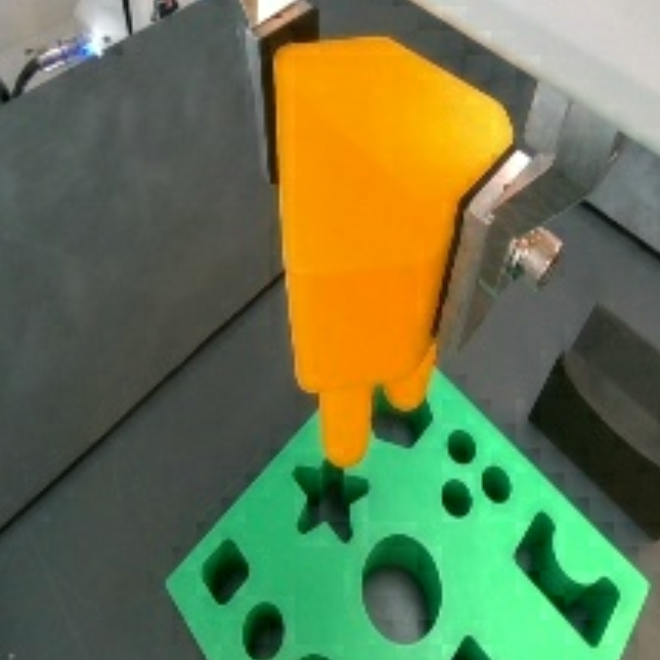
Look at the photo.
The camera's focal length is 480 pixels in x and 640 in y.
please estimate depth for point (594, 624)
Answer in cm.
32.8

What's the camera's distance to the green board near (274, 535) in cm?
33.3

Could you estimate how much farther point (572, 210) is from the camera than point (403, 471) in cm?
20.3

